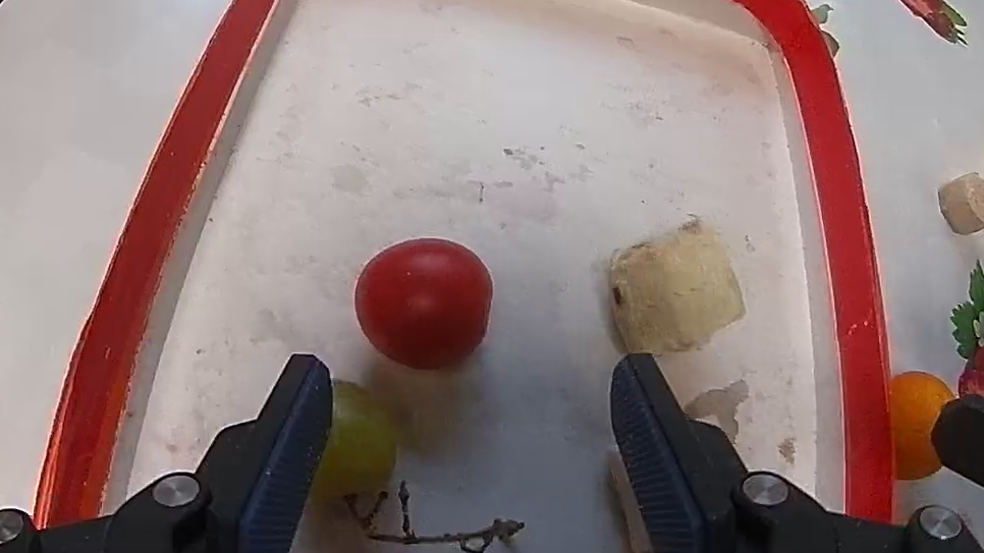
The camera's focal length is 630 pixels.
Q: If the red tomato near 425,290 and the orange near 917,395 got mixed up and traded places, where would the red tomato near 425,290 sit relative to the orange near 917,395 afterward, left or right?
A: Right
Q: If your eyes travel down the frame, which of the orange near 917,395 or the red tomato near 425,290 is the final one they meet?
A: The orange
